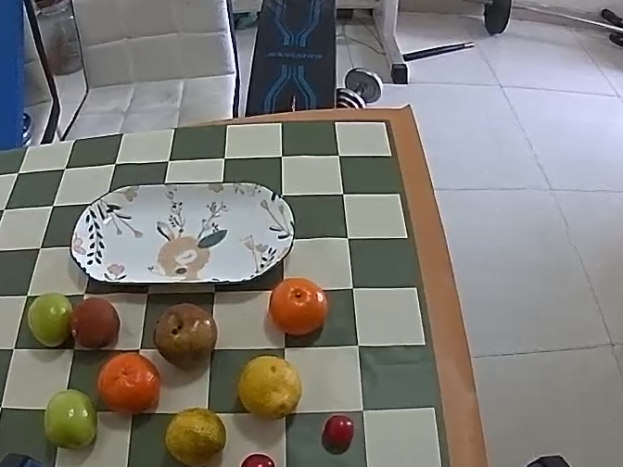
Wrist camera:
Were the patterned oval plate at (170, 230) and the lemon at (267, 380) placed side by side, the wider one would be the patterned oval plate.
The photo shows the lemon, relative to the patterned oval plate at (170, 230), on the right.
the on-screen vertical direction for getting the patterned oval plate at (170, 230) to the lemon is down
